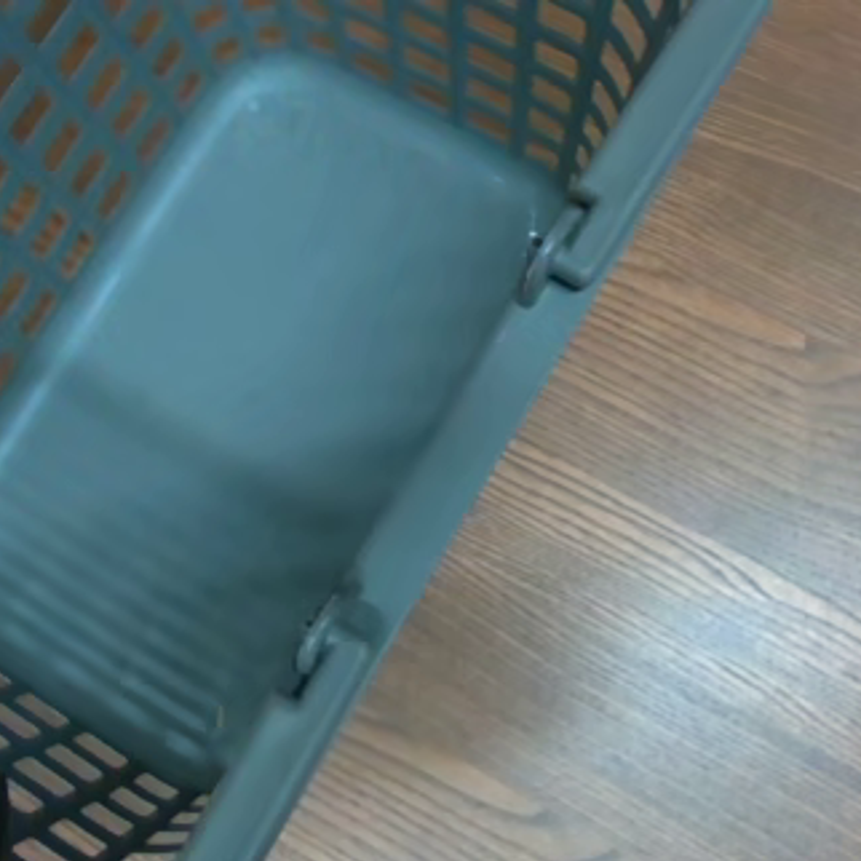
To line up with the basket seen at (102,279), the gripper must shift left.
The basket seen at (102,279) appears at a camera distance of 0.47 meters.
